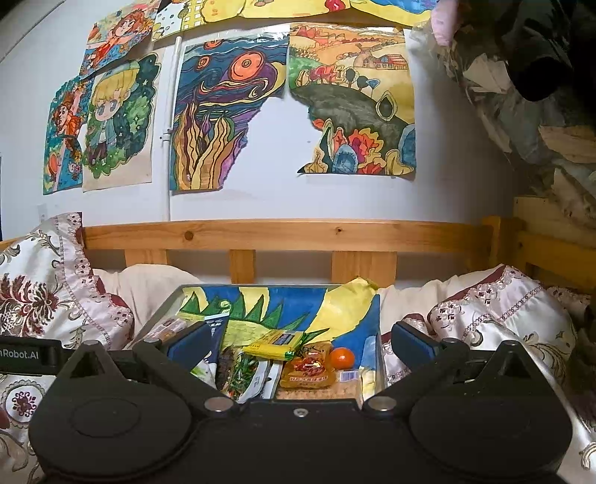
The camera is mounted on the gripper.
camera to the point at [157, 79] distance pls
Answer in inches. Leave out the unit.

20.1

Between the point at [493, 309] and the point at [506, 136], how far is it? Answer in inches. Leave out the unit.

11.7

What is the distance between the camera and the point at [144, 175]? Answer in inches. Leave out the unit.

22.0

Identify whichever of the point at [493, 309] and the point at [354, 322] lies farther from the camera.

point at [354, 322]

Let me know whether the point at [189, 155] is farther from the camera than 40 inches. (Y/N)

N

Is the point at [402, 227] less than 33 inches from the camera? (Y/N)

Y

